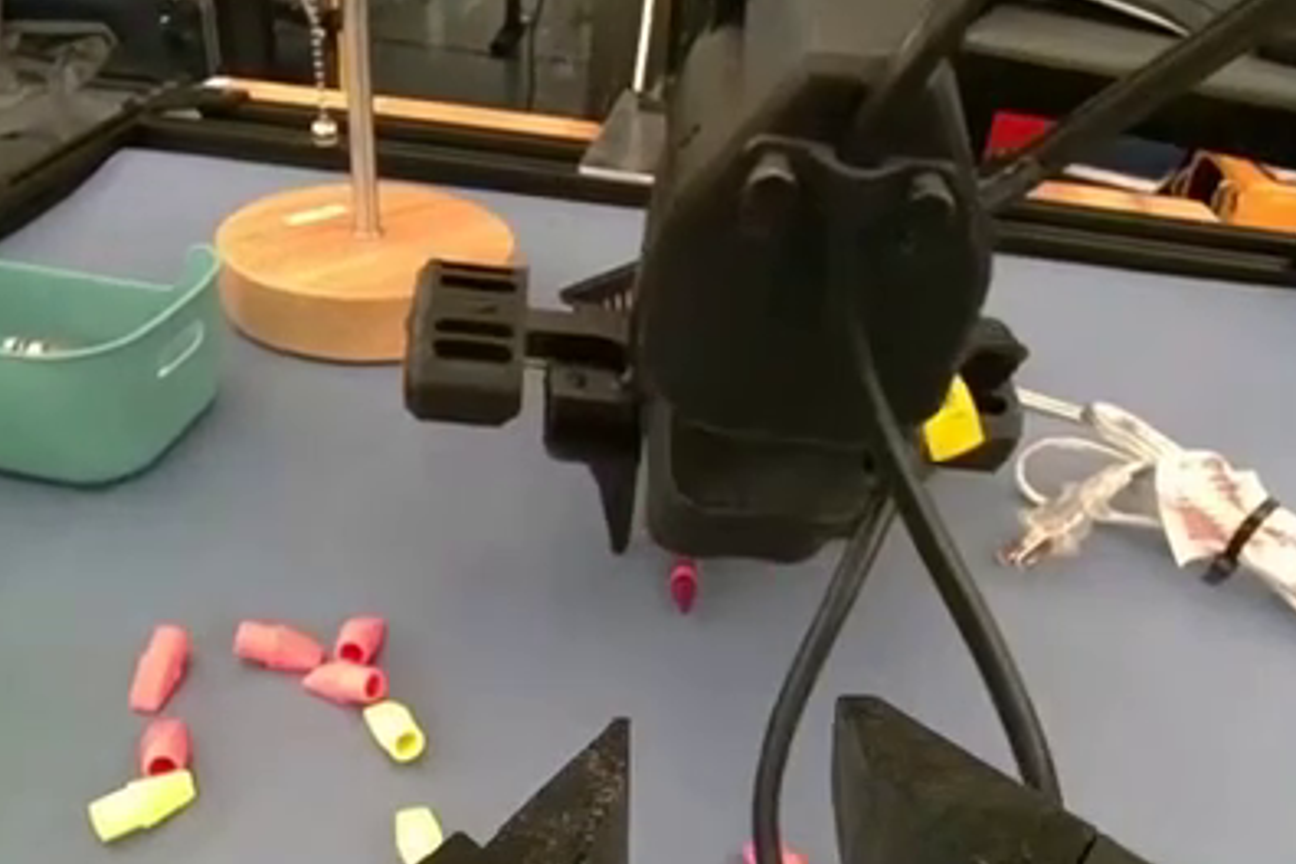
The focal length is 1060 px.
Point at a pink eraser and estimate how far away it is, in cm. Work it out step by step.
Location: (158, 672)
Endpoints: (139, 712), (180, 630)
Span in pixels = sqrt((180 - 139)^2 + (712 - 630)^2) = 92 px
True span ≈ 2.7 cm
Depth = focal length * true span / span in pixels = 1060 * 2.7 / 92 = 31.1 cm
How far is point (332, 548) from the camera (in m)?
0.368
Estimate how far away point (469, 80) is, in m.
3.412
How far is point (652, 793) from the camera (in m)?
0.295
